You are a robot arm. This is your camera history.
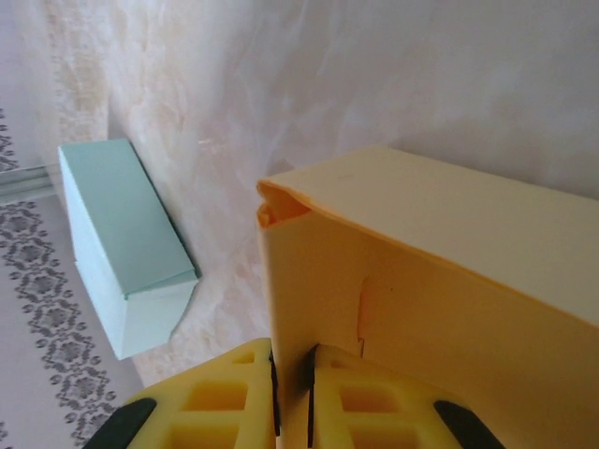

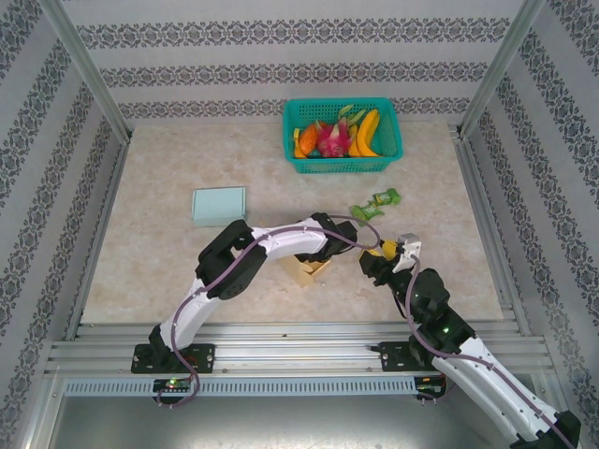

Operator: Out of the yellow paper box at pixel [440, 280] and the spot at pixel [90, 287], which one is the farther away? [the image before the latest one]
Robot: The spot at pixel [90, 287] is farther.
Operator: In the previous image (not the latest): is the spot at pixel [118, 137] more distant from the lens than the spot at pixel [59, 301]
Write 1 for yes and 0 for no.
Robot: 0
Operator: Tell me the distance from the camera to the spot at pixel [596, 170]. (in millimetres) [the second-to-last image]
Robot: Depth: 61 mm.
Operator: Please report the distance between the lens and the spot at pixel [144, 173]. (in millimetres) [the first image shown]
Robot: Somewhere near 230 mm.
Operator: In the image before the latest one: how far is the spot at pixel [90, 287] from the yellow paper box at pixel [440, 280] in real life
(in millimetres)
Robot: My estimate is 283 mm.
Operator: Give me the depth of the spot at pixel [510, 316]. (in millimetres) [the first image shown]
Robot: 76 mm, roughly.
